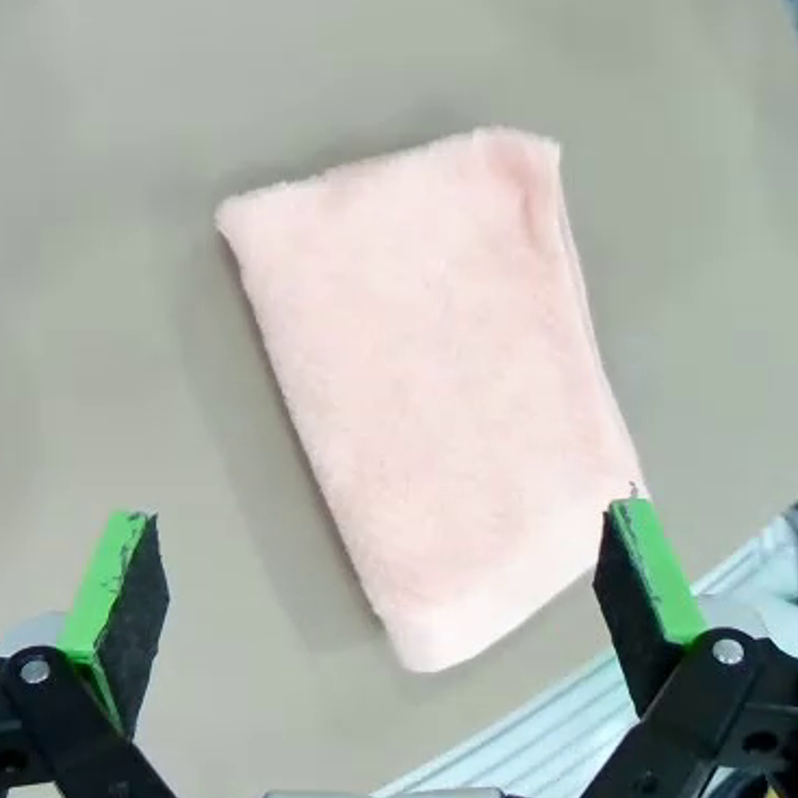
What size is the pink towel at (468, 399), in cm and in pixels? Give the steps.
Physical span ≈ 25.8 cm
Edges: (377, 159), (545, 598)
Apparent span = √((545 - 377)² + (598 - 159)²) = 470 px
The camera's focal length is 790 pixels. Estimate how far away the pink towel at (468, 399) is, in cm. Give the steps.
Distance = focal length × physical span / apparent span = 790 × 25.8 / 470 = 43.4 cm
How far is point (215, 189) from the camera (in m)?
0.42
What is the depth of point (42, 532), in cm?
35.5
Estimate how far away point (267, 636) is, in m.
0.40
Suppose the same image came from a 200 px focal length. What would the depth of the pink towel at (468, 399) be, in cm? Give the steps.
Distance = focal length × physical span / apparent span = 200 × 25.8 / 470 = 11.0 cm
